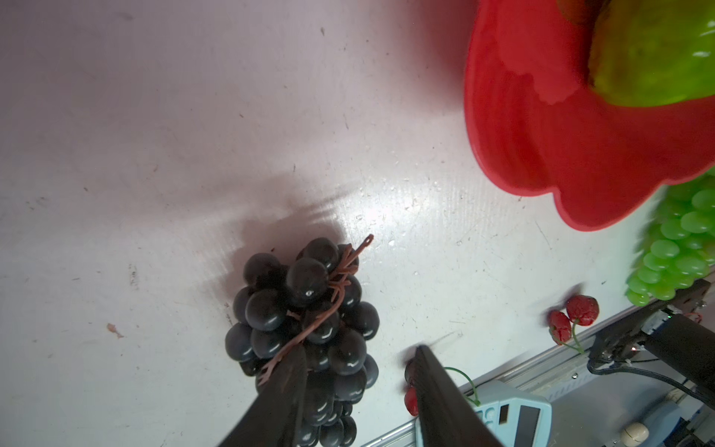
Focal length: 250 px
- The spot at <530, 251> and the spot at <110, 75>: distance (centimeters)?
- 28.3 centimeters
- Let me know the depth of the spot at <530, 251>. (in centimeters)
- 21.7 centimeters
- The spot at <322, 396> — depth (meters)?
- 0.125 meters
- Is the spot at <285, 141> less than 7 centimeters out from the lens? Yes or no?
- no
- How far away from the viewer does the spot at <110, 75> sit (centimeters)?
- 9.5 centimeters
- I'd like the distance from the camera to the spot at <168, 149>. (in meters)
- 0.110 meters
